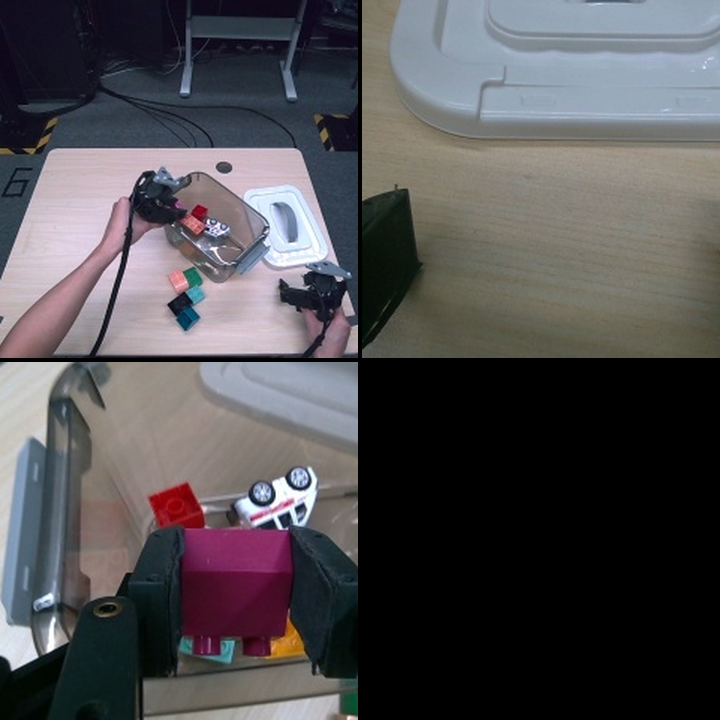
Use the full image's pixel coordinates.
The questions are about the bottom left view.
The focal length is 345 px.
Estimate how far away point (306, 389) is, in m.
0.31
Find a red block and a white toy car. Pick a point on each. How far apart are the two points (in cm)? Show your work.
Red block: pixel (175, 503), depth ≈ 24.7 cm
White toy car: pixel (275, 499), depth ≈ 22.5 cm
Offset in the image plane ≈ 6.7 cm
Depth offset = 24.7 − 22.5 = 2.2 cm
Straight-line distance = √(offset in the image plane² + depth offset²) = √(6.7² + 2.2²) = 7.1 cm
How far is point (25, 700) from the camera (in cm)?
6.2
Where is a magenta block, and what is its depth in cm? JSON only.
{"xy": [237, 581], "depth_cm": 9.3}
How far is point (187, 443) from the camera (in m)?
0.30
